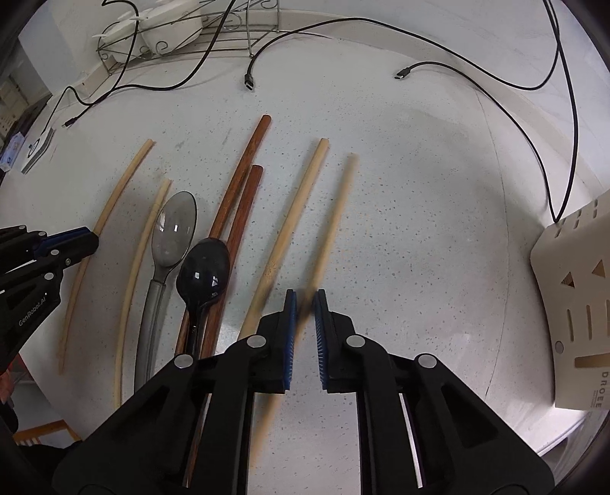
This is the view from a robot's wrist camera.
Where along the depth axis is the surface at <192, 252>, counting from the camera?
I'd say 4.9 inches.
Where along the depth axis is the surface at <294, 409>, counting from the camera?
I'd say 4.4 inches.
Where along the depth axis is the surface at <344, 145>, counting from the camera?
I'd say 6.5 inches.
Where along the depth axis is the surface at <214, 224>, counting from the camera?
I'd say 5.5 inches.
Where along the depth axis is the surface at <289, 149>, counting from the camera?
I'd say 6.5 inches.
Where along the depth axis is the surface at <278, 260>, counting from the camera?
I'd say 5.5 inches.
